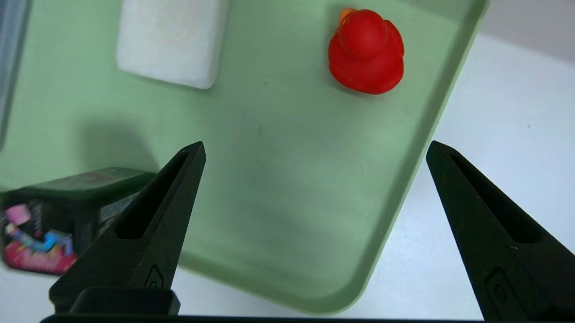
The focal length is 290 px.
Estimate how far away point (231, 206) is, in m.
0.214
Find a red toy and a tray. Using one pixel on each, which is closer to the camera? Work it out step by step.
Red toy: at (366, 44), depth ≈ 15.9 cm
Tray: at (316, 145), depth ≈ 20.8 cm
Compare the depths: 15.9 < 20.8
Closer to the camera: red toy
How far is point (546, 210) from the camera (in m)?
0.210
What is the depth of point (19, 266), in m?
0.139
